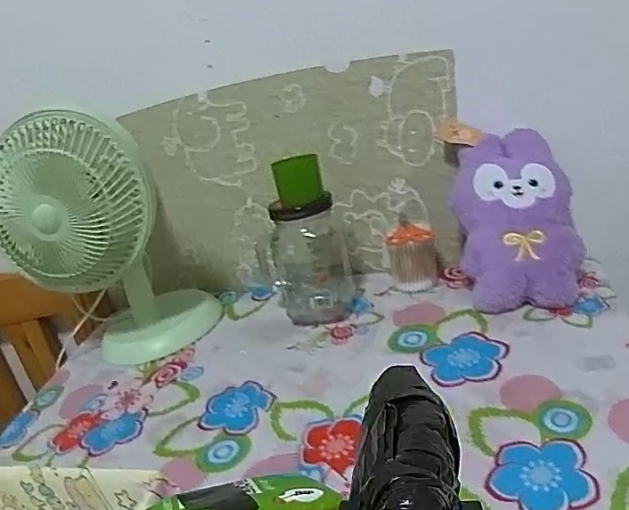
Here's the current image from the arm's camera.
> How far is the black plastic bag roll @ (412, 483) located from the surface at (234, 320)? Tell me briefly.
Straight line: 60.0 cm.
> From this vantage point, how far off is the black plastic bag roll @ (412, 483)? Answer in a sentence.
The black plastic bag roll @ (412, 483) sits about 10.6 cm away.
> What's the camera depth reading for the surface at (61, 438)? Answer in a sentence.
It's 52.7 cm away.
